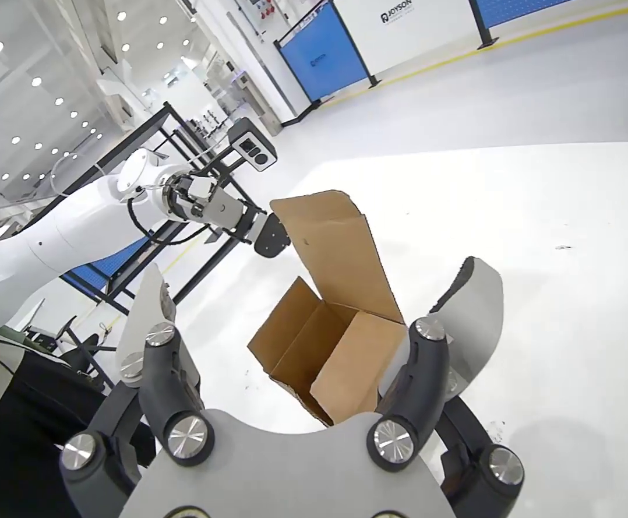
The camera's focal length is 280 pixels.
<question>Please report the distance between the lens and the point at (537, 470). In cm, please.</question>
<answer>15.8 cm</answer>
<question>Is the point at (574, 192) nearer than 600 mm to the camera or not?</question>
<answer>Yes</answer>
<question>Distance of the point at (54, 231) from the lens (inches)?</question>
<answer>14.5 in</answer>
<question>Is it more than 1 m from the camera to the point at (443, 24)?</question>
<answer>Yes</answer>
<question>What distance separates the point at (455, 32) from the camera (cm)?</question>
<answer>234.9 cm</answer>
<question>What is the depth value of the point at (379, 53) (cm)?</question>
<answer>294.1 cm</answer>
